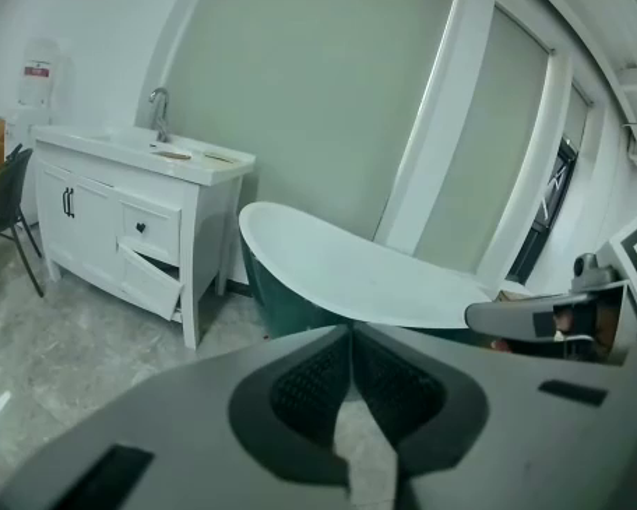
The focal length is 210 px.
In the comparison between the spot at pixel 496,267 and the spot at pixel 404,109, the closer to the camera is the spot at pixel 404,109.
The depth of the spot at pixel 231,263 is one hundred twenty-three centimetres.
The distance from the camera to the spot at pixel 214,296 is one hundred twenty-four centimetres.
